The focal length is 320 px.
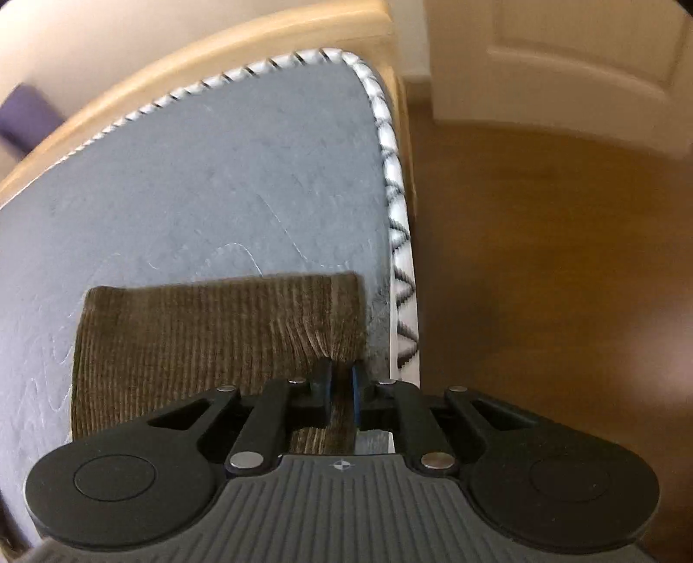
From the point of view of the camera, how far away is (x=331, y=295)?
0.156m

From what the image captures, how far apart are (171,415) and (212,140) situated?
0.996 ft

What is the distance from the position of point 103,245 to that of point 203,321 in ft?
0.717

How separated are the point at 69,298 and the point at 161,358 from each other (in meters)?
0.218

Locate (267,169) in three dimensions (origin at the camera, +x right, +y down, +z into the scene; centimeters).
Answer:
(-6.1, -10.2, 25.9)

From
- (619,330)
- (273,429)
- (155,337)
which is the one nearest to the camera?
(273,429)

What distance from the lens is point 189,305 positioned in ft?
0.566

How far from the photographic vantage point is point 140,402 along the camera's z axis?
6.29 inches

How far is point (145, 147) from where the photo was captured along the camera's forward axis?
1.085 feet

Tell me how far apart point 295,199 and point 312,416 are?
18.5 cm

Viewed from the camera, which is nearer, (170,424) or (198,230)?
(170,424)

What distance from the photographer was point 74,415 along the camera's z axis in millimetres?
164

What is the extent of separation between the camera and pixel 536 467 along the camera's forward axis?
51 mm

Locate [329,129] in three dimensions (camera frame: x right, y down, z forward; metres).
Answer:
(-0.009, -0.141, 0.263)

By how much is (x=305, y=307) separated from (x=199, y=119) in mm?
302

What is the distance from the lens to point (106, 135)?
0.395m

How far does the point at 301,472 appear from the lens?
0.186ft

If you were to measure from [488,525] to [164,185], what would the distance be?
13.73 inches

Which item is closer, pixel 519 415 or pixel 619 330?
pixel 519 415

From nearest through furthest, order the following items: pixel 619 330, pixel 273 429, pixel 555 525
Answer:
pixel 555 525
pixel 273 429
pixel 619 330

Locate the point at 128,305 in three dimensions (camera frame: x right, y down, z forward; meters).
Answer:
(-0.142, 0.010, 0.187)

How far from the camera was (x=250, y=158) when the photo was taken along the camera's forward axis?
270 millimetres

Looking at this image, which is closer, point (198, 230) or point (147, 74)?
point (198, 230)
